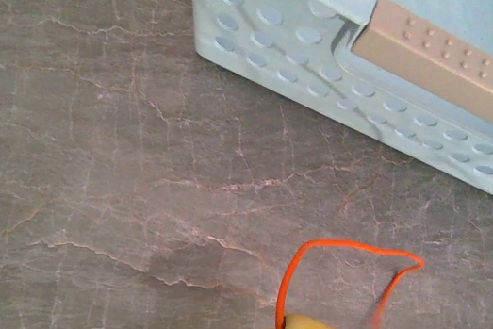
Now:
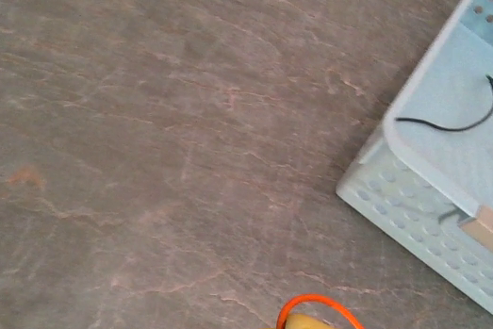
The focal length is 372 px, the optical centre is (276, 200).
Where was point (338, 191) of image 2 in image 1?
[198, 49]
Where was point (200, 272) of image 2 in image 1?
[6, 218]
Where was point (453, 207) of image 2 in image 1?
[342, 21]
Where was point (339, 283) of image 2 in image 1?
[225, 181]
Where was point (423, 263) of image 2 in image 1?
[345, 126]
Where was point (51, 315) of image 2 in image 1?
out of view
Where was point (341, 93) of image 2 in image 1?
out of view
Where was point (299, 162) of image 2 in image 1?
[134, 18]
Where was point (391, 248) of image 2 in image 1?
[296, 115]
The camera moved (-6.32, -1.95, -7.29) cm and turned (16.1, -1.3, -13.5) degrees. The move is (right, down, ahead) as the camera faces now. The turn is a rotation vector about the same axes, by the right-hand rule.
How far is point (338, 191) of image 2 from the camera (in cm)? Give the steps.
Match in image 1: (198, 49)
Lens distortion: small
Corrected for the turn = (198, 49) rotated by (-16.1, 1.3, 13.5) degrees = (235, 149)
Shift in x = 235 - 338 = -103 px
Pixels from centre = 235 - 276 = -41 px
Depth = (focal length · move right - pixels from centre · move ahead) / shift = (372 · (-6.32) - (-41) · (-7.29)) / (-103) = (-2351.04 - 298.89) / (-103) = -2649.93 / (-103) = 25.7 cm
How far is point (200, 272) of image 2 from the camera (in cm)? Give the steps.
Match in image 1: (6, 218)
Lens distortion: small
Corrected for the turn = (6, 218) rotated by (-16.1, 1.3, 13.5) degrees = (2, 259)
Shift in x = 2 - 200 = -198 px
Pixels from centre = 2 - 276 = -274 px
Depth = (focal length · move right - pixels from centre · move ahead) / shift = (372 · (-6.32) - (-274) · (-7.29)) / (-198) = (-2351.04 - 1997.46) / (-198) = -4348.5 / (-198) = 22.0 cm
